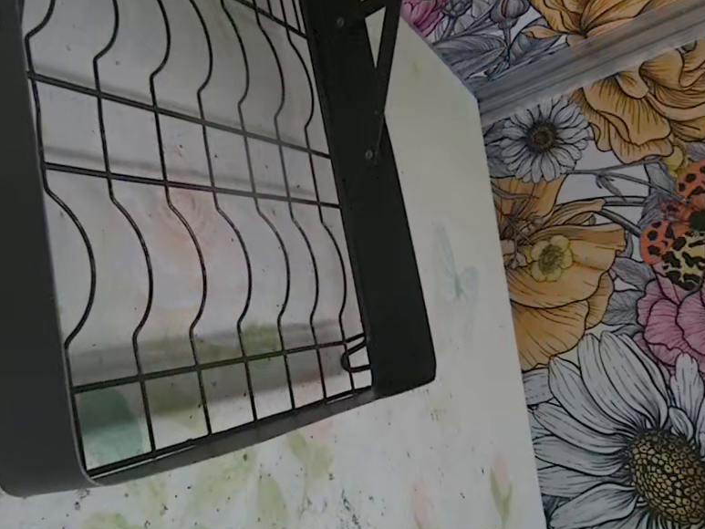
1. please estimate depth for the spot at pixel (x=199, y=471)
roughly 31cm
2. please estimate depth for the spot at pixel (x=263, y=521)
roughly 34cm
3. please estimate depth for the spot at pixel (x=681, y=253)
roughly 81cm
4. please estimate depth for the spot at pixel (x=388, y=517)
roughly 45cm
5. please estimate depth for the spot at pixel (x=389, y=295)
roughly 43cm
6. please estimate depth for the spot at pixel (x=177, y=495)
roughly 29cm
